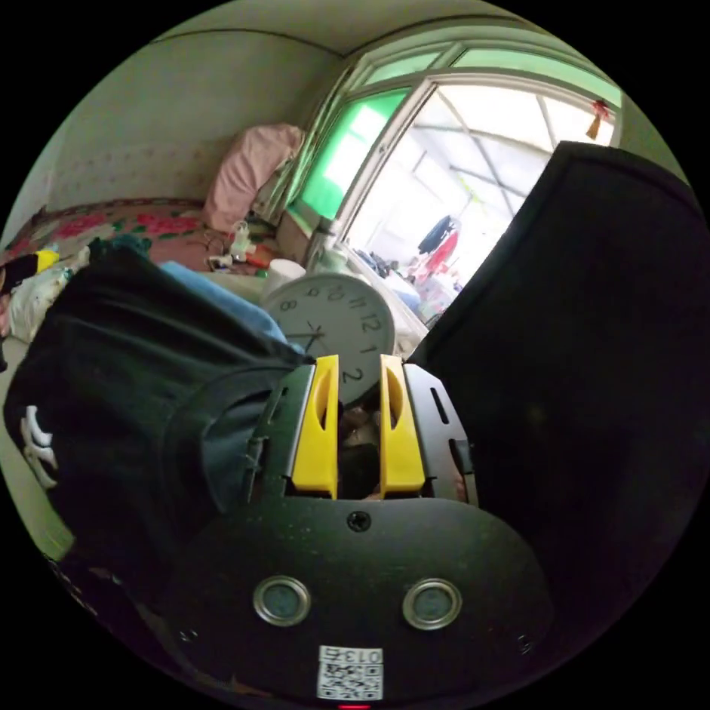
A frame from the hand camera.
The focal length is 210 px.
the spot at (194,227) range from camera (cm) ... 125.8
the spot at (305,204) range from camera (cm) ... 160.4
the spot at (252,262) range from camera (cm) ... 121.1
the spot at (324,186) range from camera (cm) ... 151.0
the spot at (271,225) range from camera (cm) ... 161.9
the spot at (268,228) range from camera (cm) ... 163.2
